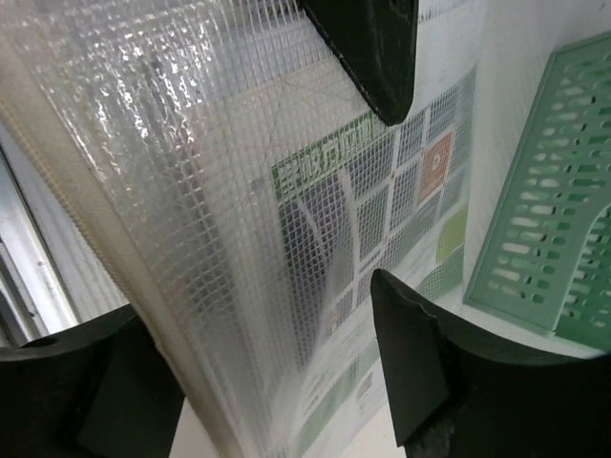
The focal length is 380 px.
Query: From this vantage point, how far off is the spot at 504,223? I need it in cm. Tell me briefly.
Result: Measured from the camera, the spot at 504,223 is 34.0 centimetres away.
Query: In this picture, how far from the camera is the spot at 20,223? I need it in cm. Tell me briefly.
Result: The camera sees the spot at 20,223 at a depth of 23.2 centimetres.
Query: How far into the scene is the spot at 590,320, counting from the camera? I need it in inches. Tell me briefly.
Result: The camera is separated from the spot at 590,320 by 12.8 inches.
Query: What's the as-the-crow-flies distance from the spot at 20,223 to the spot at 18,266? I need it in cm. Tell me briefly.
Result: The spot at 20,223 and the spot at 18,266 are 2.7 centimetres apart.
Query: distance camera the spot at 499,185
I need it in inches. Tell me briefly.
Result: Along the camera's viewing axis, the spot at 499,185 is 13.8 inches out.
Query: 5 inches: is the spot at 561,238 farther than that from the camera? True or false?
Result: true
